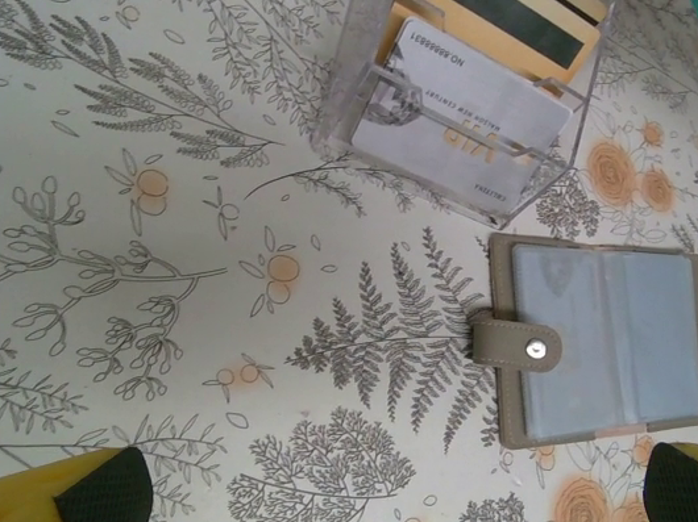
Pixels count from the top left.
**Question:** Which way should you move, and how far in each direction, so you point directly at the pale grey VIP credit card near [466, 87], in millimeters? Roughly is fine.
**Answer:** 31 mm to the right, 52 mm up.

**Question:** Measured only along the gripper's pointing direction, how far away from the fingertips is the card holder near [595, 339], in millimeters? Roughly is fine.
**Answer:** 159 mm.

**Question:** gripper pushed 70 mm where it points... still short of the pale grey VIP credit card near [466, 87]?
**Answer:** Yes.

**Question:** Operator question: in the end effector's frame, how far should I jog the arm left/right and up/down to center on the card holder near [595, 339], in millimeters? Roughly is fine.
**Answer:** 107 mm to the right, 72 mm down.

